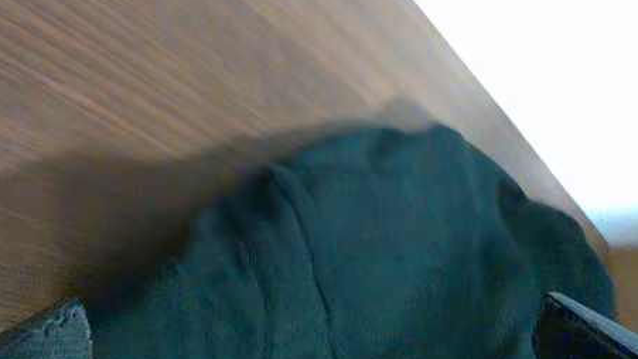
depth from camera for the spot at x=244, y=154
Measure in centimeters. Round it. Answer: 24
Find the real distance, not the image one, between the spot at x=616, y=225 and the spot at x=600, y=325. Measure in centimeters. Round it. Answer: 97
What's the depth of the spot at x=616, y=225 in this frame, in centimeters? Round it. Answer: 89
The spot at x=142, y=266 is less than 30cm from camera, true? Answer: Yes.
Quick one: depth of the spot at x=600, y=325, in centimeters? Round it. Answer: 8
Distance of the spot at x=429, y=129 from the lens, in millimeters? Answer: 401
